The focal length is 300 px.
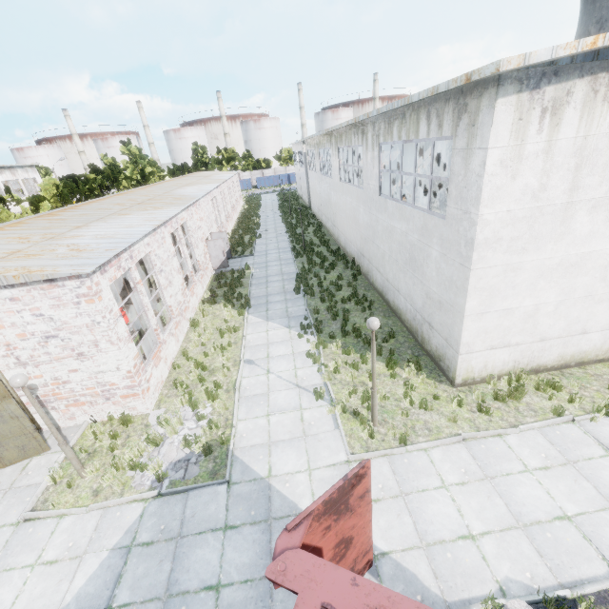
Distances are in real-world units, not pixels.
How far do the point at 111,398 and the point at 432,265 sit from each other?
11.0m

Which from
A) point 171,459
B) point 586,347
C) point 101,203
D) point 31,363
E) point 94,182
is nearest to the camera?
point 171,459

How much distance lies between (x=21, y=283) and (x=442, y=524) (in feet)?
37.2

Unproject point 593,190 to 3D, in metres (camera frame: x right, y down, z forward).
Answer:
(6.78, -2.67, 7.15)

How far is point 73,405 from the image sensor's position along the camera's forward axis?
9.58 meters

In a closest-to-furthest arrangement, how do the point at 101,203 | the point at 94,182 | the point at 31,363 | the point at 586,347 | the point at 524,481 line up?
the point at 524,481 → the point at 31,363 → the point at 586,347 → the point at 101,203 → the point at 94,182

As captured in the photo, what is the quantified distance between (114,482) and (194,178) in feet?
116

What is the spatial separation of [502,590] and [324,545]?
3.61 m

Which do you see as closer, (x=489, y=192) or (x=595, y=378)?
(x=489, y=192)

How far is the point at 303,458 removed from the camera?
26.1ft

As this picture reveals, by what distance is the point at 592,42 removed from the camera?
5312 mm

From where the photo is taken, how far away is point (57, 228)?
1188 cm

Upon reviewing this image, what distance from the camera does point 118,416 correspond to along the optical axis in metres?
9.96

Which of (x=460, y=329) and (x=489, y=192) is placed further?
(x=460, y=329)

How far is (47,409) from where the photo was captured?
9.53m

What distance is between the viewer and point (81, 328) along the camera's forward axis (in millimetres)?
8477

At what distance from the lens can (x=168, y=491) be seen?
7398 mm

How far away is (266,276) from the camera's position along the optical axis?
1998 cm

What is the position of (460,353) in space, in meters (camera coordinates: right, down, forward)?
(4.54, 1.43, 8.88)

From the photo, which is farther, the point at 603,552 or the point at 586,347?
the point at 586,347

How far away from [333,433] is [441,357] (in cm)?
442

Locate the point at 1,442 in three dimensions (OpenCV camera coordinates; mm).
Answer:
(-8242, 3740, 8281)

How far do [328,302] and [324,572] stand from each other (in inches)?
504
